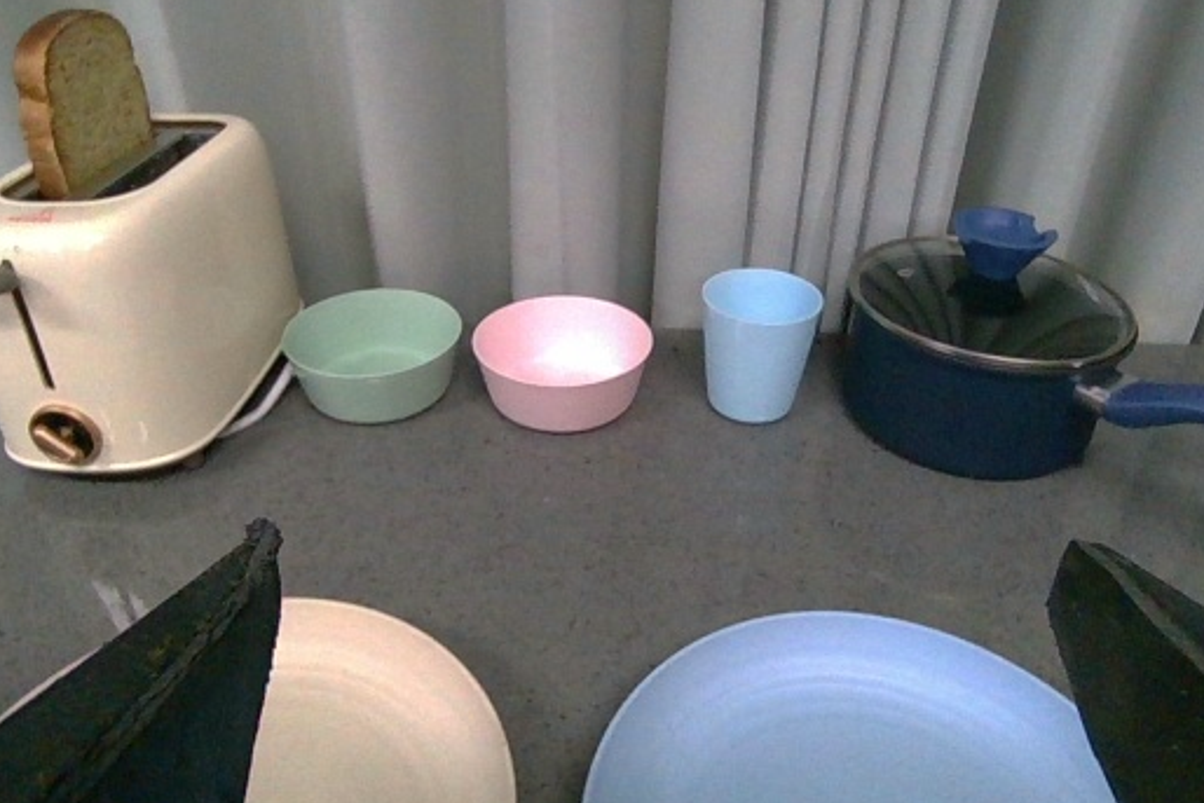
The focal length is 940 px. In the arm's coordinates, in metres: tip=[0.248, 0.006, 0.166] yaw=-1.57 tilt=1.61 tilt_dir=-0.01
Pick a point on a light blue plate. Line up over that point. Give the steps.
Light blue plate: at (811, 757)
Where the gripper would land: below the image
Offset right in the image ≈ 0.081 m
Offset up in the image ≈ 0.187 m
Image right, in the arm's axes = (cos(yaw), sin(yaw)) = (cos(-1.57), sin(-1.57)) = (0.001, -1.000)
Image up, in the arm's axes = (-sin(yaw), cos(yaw)) = (1.000, 0.001)
Move = offset right · image right + offset up · image up = 0.081 · (0.001, -1.000) + 0.187 · (1.000, 0.001) = (0.187, -0.081) m
Goal = tip + move = (0.248, 0.006) + (0.187, -0.081) = (0.435, -0.075) m
Distance to move = √(0.187² + (-0.081)²) = 0.204 m
Already lined up (within 0.02 m)? 0.204 ≥ 0.02, so no
